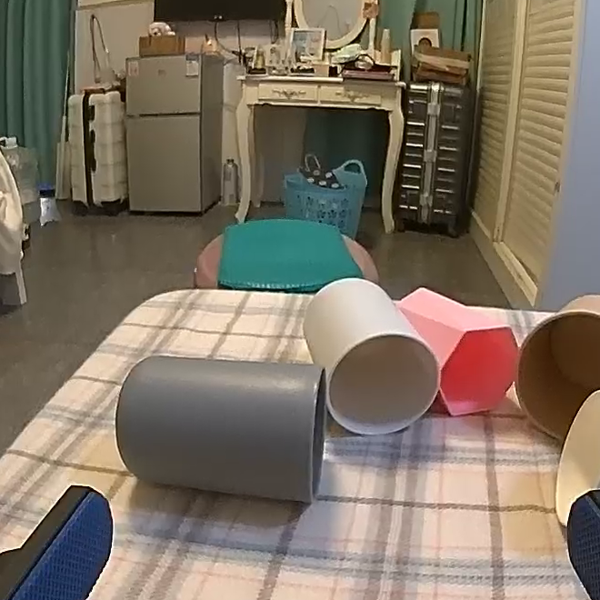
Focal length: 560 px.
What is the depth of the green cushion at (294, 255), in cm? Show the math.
Physical span ≈ 18.8 cm
Edge pixels: (221, 251), (354, 259)
Span in the image = √((354 − 221)² + (259 − 251)²) = 133 px
Depth = focal length × physical span / span in the image = 560 × 18.8 / 133 = 79.2 cm
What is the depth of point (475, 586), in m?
0.235
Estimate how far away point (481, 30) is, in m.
2.450
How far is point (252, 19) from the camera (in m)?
2.516
